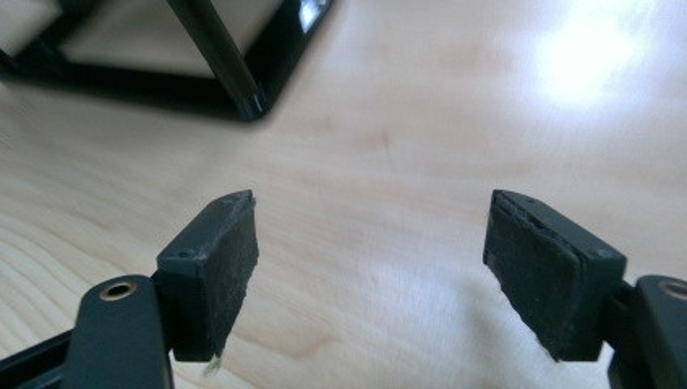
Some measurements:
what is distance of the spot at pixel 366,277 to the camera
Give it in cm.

It's 14.4cm away.

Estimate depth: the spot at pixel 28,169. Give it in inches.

Estimated at 9.1in.

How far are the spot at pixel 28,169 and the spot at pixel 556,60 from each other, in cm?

Straight line: 32.5cm.

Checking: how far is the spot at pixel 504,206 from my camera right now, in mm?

Roughly 93mm.

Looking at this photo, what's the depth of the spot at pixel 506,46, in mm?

Somewhere near 192mm.

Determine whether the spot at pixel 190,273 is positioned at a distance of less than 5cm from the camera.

no

